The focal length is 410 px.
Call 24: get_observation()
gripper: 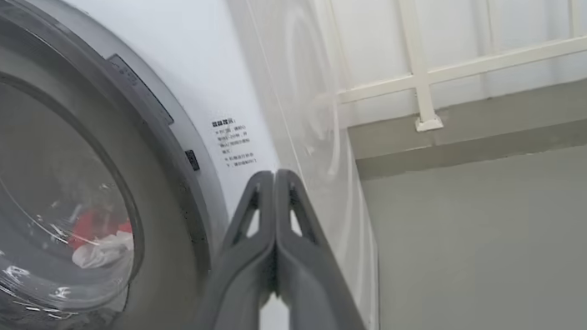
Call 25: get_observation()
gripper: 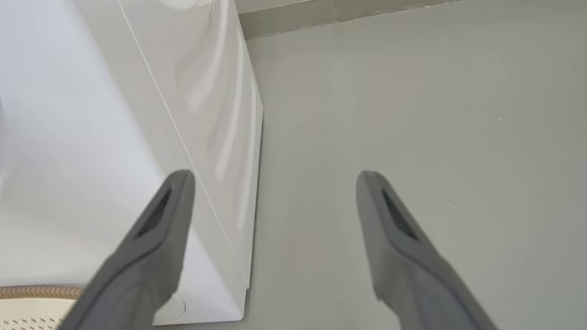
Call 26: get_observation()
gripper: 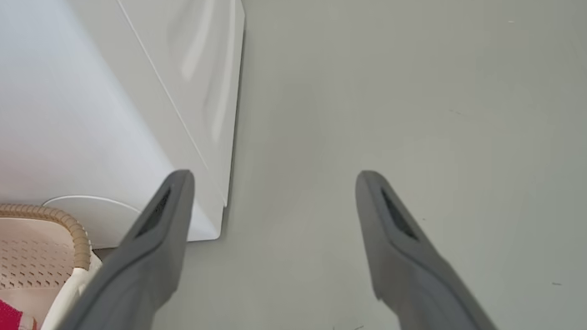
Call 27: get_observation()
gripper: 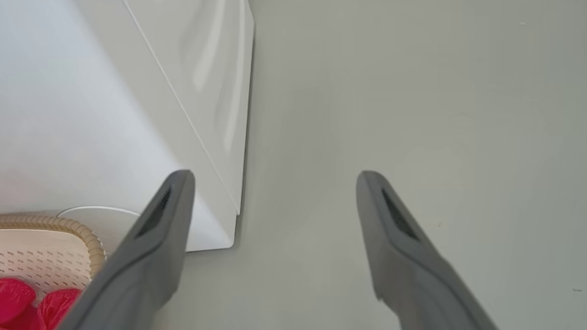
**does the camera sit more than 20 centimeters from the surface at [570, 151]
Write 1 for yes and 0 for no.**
1

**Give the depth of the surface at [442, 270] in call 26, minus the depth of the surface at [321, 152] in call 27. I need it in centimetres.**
-45.8 centimeters

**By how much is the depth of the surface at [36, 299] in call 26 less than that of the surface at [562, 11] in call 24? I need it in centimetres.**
71.0 centimeters

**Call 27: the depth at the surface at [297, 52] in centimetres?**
~67.2 centimeters

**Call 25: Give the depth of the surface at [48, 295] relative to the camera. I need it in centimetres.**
~41.6 centimeters

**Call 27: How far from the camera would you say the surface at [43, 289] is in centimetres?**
~45.6 centimeters

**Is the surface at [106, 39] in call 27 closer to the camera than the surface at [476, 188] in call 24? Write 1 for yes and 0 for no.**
1

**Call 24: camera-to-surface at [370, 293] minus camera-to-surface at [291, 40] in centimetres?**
~24.0 centimeters

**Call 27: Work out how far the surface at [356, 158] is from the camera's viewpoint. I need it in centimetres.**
~52.0 centimeters

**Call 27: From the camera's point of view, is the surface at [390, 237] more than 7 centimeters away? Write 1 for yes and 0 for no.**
1

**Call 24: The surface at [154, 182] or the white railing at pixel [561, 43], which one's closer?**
the surface at [154, 182]

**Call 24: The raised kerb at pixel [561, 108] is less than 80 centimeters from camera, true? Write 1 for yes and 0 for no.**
0

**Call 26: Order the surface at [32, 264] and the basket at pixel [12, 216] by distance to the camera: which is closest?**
the basket at pixel [12, 216]

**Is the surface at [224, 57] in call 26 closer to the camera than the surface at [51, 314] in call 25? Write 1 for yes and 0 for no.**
0

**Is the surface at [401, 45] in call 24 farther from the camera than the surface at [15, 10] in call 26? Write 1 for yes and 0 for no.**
1

